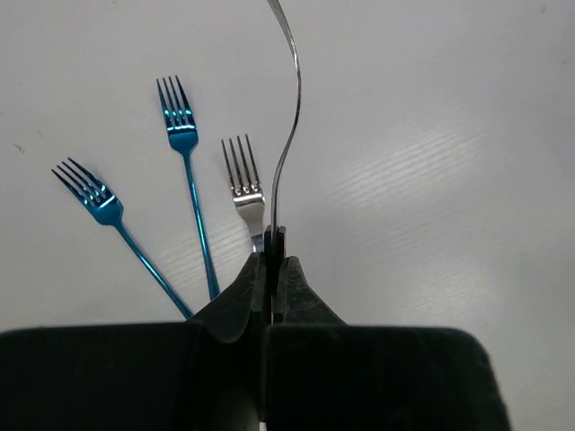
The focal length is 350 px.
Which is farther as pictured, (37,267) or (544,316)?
(544,316)

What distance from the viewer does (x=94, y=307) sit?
27.9cm

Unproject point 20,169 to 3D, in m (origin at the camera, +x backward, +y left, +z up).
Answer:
(-0.280, 0.217, 0.041)

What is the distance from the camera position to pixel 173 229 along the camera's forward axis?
0.934 feet

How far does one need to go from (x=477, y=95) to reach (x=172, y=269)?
0.980 ft

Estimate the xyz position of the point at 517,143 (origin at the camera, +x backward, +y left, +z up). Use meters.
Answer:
(-0.304, -0.198, 0.068)

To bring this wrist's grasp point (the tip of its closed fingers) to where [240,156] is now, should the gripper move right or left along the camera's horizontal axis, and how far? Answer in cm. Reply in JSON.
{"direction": "left", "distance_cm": 3.5}

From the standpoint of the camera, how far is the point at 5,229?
27.7cm

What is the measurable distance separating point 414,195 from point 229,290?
235 millimetres

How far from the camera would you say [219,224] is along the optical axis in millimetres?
287

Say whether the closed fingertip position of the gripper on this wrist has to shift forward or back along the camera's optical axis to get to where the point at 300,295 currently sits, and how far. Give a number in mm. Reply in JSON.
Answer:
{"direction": "back", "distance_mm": 54}

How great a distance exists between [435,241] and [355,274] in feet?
0.242

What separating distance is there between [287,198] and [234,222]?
47mm

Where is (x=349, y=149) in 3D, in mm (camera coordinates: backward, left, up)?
(-296, -50, 60)

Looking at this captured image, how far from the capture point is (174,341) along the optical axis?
3.5cm

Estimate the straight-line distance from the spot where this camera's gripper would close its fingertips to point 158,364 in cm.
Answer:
11.8

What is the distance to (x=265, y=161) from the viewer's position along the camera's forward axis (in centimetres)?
29.1

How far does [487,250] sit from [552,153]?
0.344 feet

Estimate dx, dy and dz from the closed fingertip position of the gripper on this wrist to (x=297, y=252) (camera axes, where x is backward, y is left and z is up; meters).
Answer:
(-0.140, -0.012, -0.010)

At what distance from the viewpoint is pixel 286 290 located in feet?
0.324

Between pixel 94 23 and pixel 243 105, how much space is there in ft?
0.462

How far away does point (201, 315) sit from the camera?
3.25 inches

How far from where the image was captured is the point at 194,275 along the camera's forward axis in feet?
0.932
